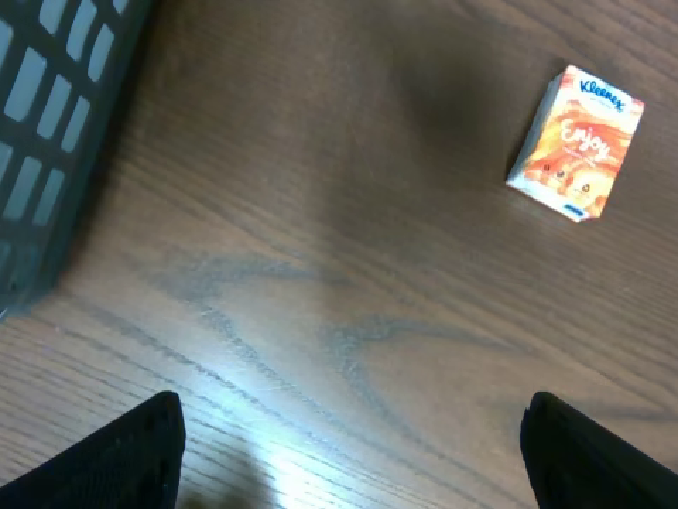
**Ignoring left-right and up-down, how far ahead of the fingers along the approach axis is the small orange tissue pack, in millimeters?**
Approximately 174 mm.

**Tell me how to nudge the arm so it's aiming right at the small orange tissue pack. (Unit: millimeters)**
Right: 118 mm; up: 8 mm.

